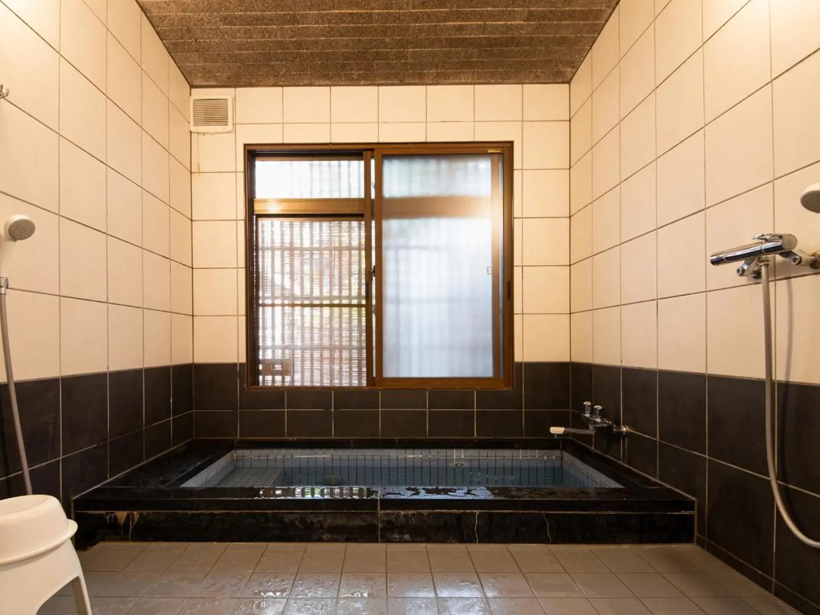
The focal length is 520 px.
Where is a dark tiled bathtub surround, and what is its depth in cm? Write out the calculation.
Location: (375, 505)
Edge pixels: (74, 500), (690, 509)
Apparent size = √((690 − 74)² + (509 − 500)²) = 616 px
True size ≈ 235.9 cm
Depth = focal length × true size ÷ apparent size = 520 × 235.9 ÷ 616 = 199.1 cm
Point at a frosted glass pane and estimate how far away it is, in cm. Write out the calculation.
Location: (440, 266)
Edge pixels: (440, 157), (440, 375)
Apparent size = 375 − 157 = 218 px
True size ≈ 124.2 cm
Depth = focal length × true size ÷ apparent size = 520 × 124.2 ÷ 218 = 296.3 cm
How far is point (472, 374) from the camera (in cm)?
294.6
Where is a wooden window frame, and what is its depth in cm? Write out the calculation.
Location: (374, 253)
Edge pixels: (243, 177), (512, 318)
Apparent size = √((512 − 243)² + (318 − 177)²) = 304 px
True size ≈ 171.2 cm
Depth = focal length × true size ÷ apparent size = 520 × 171.2 ÷ 304 = 292.8 cm
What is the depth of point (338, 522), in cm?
198.8
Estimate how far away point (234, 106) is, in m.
2.874
